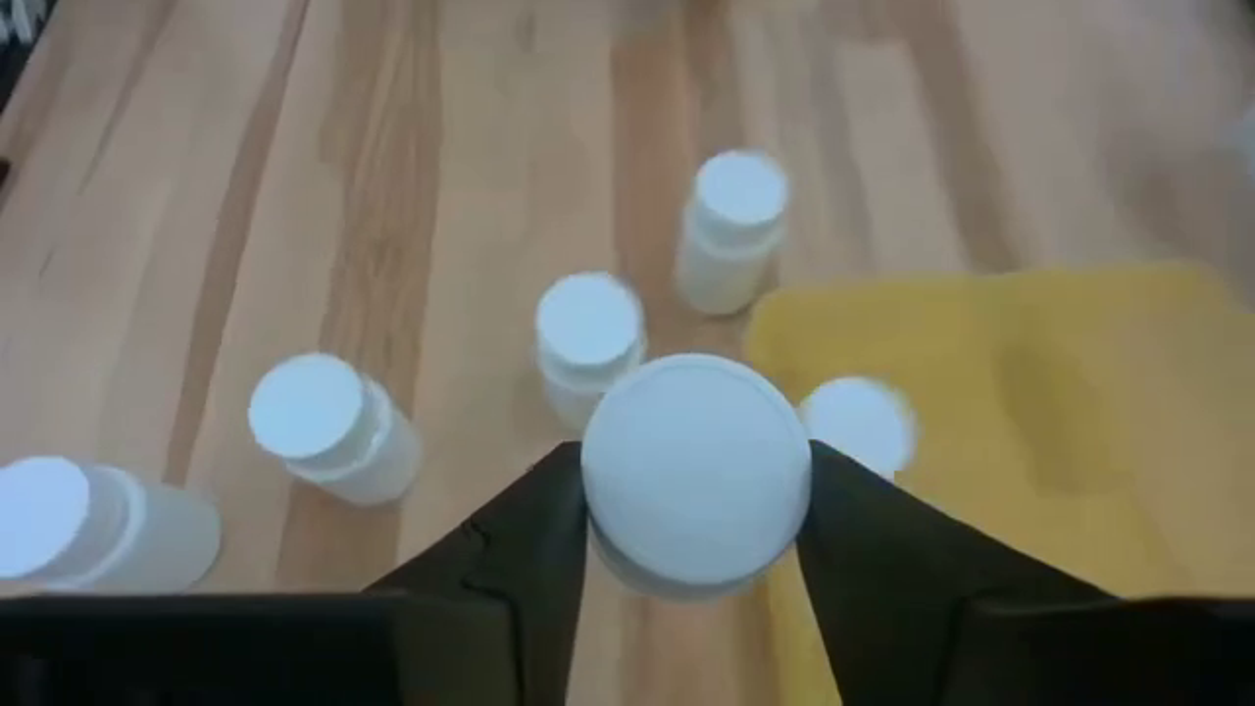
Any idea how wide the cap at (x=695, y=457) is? My estimate is 0.03m.
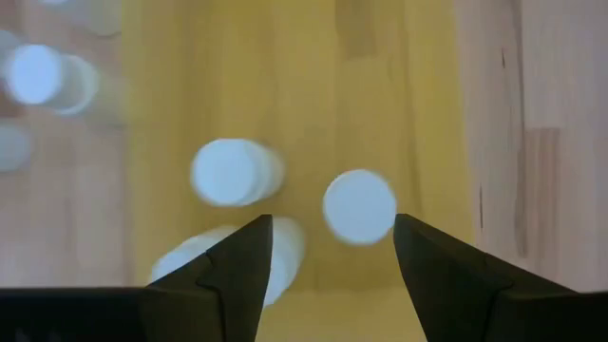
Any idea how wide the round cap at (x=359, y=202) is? My estimate is 0.04m.
